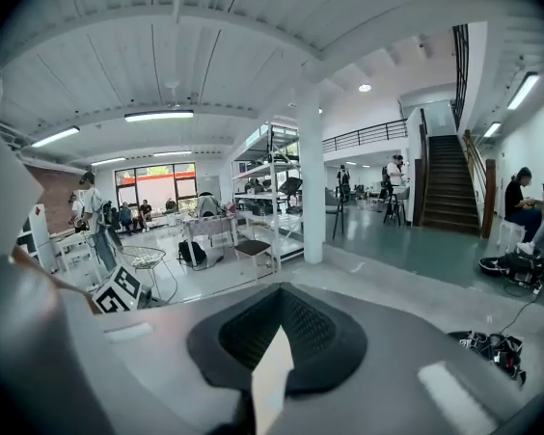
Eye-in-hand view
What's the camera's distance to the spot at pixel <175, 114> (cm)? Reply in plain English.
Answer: Along the camera's viewing axis, the spot at pixel <175, 114> is 177 cm out.
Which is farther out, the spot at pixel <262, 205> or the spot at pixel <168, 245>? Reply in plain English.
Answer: Measured from the camera, the farther of the spot at pixel <262, 205> and the spot at pixel <168, 245> is the spot at pixel <168, 245>.
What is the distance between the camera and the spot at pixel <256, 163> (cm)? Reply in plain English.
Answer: Looking through the camera, the spot at pixel <256, 163> is about 282 cm away.
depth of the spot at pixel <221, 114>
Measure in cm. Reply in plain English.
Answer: The picture puts the spot at pixel <221, 114> at a depth of 236 cm.
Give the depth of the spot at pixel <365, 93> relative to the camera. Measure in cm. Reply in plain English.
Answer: Relative to the camera, the spot at pixel <365, 93> sits at a depth of 449 cm.
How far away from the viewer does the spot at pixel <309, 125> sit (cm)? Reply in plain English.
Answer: The range from the camera to the spot at pixel <309, 125> is 163 cm.
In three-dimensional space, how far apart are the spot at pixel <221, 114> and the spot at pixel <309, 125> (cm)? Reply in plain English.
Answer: A straight line from the spot at pixel <221, 114> to the spot at pixel <309, 125> would be 180 cm long.
